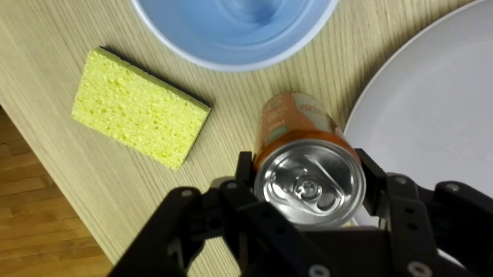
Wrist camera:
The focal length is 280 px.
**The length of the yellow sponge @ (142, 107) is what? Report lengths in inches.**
4.3 inches.

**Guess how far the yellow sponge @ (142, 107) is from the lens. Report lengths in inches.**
9.7 inches.

